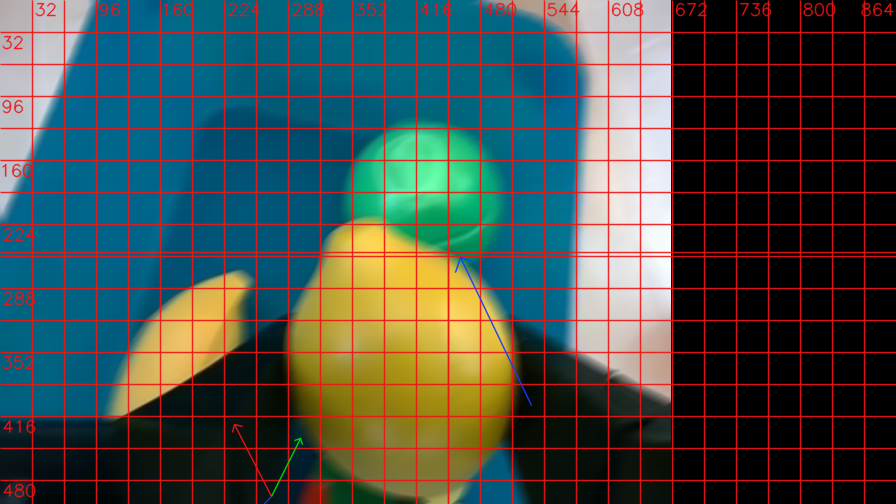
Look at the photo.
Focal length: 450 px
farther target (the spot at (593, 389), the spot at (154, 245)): The spot at (154, 245)
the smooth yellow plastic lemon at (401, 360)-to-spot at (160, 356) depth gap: 5.3 cm
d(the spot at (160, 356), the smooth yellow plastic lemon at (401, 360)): 7.9 cm
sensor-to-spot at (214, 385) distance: 7.0 cm
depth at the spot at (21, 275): 9.8 cm
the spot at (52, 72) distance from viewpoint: 17.7 cm
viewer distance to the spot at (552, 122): 12.9 cm
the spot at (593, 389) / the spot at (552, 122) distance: 9.0 cm
